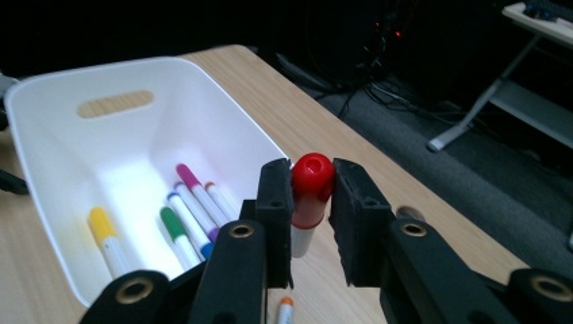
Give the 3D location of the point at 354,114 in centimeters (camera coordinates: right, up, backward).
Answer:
(41.2, 29.0, -174.1)

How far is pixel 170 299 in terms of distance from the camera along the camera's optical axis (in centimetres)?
5.8

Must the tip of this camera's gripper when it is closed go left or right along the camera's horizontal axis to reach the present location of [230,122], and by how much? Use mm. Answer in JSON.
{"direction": "left", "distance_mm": 70}

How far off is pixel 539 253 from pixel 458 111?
3.279 ft

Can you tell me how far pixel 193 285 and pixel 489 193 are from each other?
1791mm

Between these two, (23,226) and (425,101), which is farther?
(425,101)

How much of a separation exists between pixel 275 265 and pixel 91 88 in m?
0.33

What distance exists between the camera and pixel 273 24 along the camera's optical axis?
4.954ft

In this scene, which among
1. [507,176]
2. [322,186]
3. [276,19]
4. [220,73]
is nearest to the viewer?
[322,186]

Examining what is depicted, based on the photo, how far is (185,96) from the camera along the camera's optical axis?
372mm

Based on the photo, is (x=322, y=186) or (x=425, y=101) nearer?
(x=322, y=186)

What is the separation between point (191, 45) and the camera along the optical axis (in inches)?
52.02

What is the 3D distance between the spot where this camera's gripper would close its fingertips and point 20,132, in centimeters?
25.7

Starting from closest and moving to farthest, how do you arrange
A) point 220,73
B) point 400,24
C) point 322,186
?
point 322,186 → point 220,73 → point 400,24

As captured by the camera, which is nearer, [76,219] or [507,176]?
[76,219]

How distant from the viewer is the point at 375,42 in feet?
5.97

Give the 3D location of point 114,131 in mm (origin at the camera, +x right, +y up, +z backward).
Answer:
(-209, 38, -356)

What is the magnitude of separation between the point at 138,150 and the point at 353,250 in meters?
0.39

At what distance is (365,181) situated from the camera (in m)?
0.09

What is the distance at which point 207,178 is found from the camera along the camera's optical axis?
1.324ft

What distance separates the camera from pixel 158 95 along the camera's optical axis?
1.192 feet

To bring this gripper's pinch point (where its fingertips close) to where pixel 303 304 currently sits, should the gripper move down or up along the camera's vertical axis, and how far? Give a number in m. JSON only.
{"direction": "down", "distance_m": 0.151}

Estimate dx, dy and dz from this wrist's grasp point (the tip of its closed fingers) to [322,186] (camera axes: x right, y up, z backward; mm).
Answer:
(3, 0, 16)

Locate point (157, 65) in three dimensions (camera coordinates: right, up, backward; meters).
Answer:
(-0.147, 0.112, -0.336)

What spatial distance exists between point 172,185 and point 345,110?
1.49 metres

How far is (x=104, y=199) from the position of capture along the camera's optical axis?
1.171 feet

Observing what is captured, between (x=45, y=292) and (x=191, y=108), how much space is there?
0.25m
